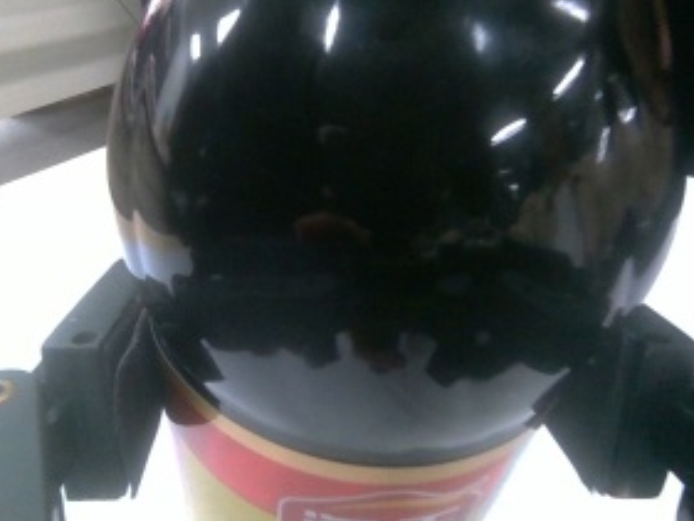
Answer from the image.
- pixel (554, 517) z distance from camera: 7.9 inches
- pixel (579, 398) depth estimate: 3.3 inches
- nearer of the glossy black bottle located at (386, 139) and pixel (169, 487): the glossy black bottle located at (386, 139)
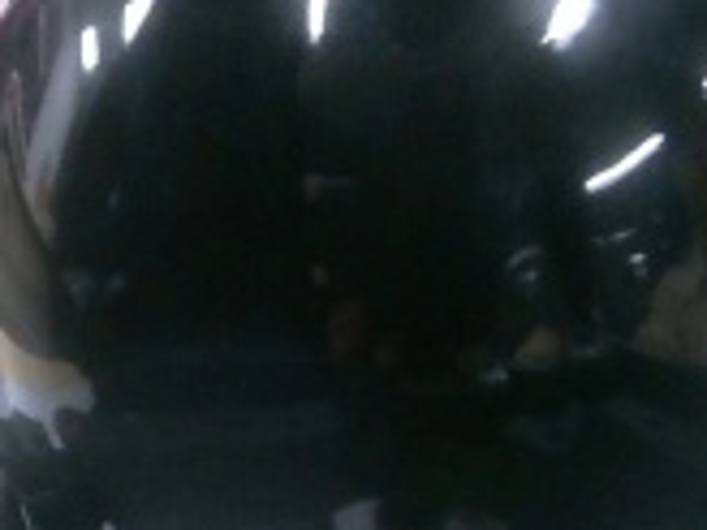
- the glossy bottle located at (428, 226) z distance from camera: 2.0 inches
- pixel (256, 437) depth estimate: 2.2 inches
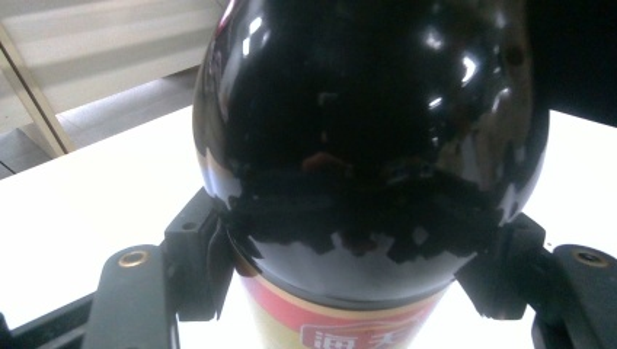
- pixel (149, 198) z distance from camera: 10.3 inches
- the bottle located at (371, 109) depth estimate: 1.9 inches
